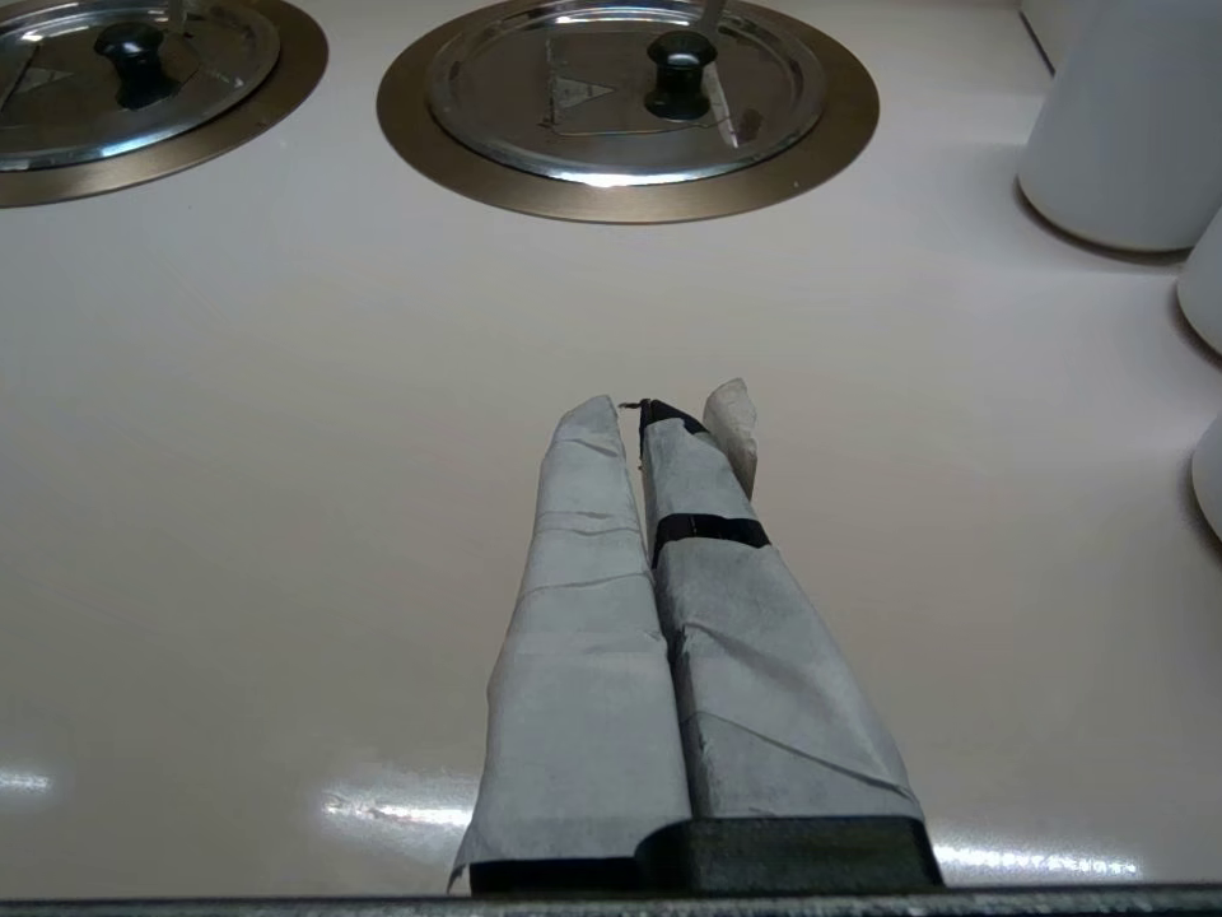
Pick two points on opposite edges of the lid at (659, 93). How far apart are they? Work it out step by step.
Physical size ≈ 22.6 cm
Endpoints: (428, 93), (824, 93)
Size in the image = 824 - 428 = 396 px
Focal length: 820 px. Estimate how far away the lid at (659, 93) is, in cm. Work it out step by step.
Depth = focal length × physical size / size in the image = 820 × 22.6 / 396 = 46.8 cm
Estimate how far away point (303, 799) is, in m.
0.223
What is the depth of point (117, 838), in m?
0.217
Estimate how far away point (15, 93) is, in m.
0.461
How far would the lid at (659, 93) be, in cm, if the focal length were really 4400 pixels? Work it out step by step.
Depth = focal length × physical size / size in the image = 4400 × 22.6 / 396 = 251.1 cm
